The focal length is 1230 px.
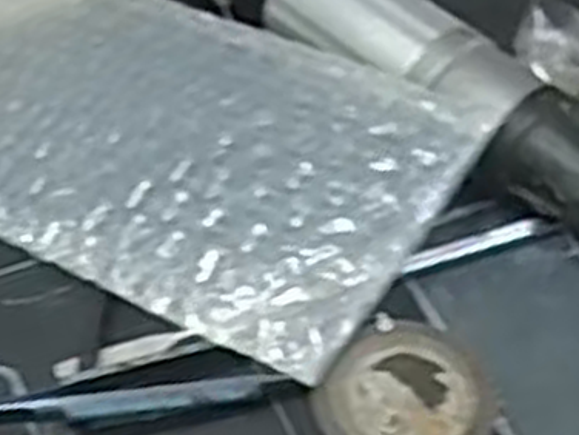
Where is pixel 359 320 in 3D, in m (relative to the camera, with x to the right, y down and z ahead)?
(0.015, 0.023, 0.273)

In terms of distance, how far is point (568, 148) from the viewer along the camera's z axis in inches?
12.18

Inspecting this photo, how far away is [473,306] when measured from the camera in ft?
1.019

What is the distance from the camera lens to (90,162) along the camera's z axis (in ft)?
1.012

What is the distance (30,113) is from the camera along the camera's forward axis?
0.324m

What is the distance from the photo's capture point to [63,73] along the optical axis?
0.331 m

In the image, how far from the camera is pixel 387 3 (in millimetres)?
333

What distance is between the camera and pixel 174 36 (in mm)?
334

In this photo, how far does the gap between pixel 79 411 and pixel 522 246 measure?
0.404 ft

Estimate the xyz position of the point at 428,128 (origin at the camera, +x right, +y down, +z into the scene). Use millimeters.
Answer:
(33, -21, 301)

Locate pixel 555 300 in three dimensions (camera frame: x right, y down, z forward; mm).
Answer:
(66, 21, 313)

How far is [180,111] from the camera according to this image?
0.314 meters

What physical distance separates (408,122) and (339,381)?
2.75 inches

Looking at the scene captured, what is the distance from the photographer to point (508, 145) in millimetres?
311
